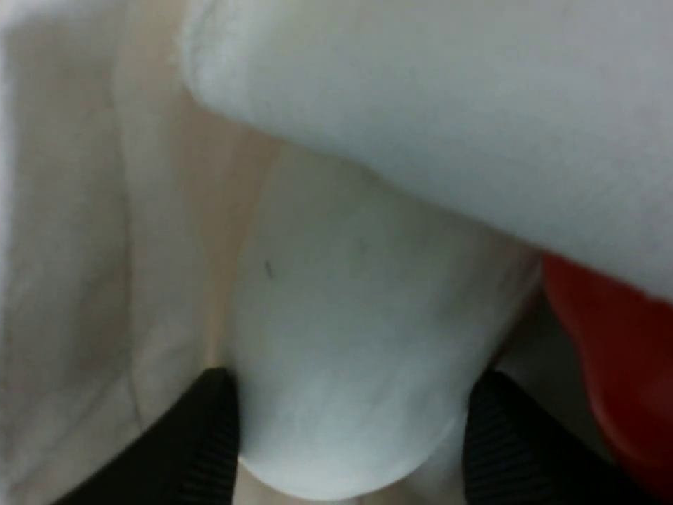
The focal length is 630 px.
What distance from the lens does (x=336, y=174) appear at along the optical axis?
0.113 meters

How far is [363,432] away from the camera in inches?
4.71

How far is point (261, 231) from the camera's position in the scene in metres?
0.121

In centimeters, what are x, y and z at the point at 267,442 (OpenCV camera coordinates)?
(-1.3, 3.6, 12.1)

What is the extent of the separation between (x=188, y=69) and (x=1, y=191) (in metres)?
0.057

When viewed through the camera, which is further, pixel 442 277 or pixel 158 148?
pixel 158 148

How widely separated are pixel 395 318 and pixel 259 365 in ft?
0.091

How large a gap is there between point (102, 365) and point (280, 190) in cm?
8.0

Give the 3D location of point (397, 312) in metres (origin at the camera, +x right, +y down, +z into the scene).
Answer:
(0.011, 0.011, 0.114)

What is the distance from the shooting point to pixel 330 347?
117mm

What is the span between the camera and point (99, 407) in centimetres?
16.7

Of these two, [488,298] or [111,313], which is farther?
[111,313]

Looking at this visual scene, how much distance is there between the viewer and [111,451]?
169mm

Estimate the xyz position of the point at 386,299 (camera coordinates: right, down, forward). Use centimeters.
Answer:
(0.9, 0.9, 11.4)

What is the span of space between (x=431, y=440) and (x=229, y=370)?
0.137 ft

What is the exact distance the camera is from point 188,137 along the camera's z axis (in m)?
0.147

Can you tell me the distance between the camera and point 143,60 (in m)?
0.144

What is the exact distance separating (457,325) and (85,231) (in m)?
0.095

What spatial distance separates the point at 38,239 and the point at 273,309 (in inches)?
2.91

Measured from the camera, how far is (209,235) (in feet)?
0.498

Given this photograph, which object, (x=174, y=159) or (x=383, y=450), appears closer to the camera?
(x=383, y=450)
